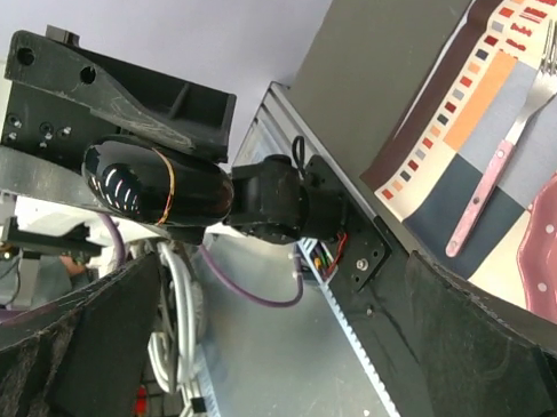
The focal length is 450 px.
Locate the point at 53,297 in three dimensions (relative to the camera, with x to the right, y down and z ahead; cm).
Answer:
(-40.3, 16.0, 81.4)

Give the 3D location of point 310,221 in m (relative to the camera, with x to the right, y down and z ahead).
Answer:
(0.037, 0.014, 0.516)

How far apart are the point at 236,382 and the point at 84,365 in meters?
0.682

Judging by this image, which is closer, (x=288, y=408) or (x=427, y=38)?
(x=427, y=38)

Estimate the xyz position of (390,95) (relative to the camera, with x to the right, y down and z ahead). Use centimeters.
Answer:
(13.2, -13.3, 52.0)

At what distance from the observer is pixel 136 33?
64.3 centimetres

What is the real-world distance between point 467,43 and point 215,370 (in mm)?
650

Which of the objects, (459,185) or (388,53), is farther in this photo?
(388,53)

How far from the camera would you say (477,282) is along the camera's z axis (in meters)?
0.391

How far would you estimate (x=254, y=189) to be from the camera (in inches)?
18.69

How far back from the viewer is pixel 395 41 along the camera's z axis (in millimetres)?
525

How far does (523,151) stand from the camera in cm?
37.1

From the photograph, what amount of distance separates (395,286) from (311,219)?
0.389ft

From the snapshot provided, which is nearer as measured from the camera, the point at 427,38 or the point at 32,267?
the point at 427,38

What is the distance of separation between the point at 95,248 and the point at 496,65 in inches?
18.71

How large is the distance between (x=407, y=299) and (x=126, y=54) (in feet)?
1.702

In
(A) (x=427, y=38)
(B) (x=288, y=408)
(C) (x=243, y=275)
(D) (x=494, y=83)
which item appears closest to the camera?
(D) (x=494, y=83)

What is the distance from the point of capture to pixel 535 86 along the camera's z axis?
367 millimetres

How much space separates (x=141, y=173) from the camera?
13.5 centimetres

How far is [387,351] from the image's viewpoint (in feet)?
1.528

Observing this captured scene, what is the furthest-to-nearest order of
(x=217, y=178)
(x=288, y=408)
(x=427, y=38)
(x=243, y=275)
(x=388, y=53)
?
(x=243, y=275) → (x=288, y=408) → (x=388, y=53) → (x=427, y=38) → (x=217, y=178)

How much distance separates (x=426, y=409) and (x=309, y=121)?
1.351 ft

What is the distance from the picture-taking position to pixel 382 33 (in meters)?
0.547
